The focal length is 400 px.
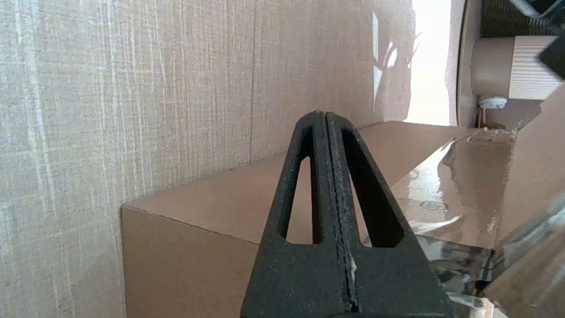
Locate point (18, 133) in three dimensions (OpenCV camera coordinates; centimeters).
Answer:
(-7.6, -0.7, 11.5)

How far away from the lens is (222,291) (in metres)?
0.134

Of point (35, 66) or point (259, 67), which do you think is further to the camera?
point (259, 67)

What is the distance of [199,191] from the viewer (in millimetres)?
171

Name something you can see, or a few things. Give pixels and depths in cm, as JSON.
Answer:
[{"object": "box wall", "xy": [185, 279], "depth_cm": 14.1}]

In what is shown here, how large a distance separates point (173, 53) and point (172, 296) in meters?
0.094

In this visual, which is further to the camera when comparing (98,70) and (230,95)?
(230,95)

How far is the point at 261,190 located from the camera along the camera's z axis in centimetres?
17.5

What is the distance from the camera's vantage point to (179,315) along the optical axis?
0.479ft

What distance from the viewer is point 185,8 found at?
16.5 centimetres

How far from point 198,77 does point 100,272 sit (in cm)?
8.8

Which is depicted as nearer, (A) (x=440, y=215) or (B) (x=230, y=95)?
(A) (x=440, y=215)

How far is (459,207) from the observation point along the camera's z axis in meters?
0.157

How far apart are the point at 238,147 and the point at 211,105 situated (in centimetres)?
3.2

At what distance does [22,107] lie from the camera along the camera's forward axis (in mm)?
115

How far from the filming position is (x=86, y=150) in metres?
0.134

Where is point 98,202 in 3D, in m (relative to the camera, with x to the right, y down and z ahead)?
(-0.064, 0.015, 0.141)

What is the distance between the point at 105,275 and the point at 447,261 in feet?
0.387
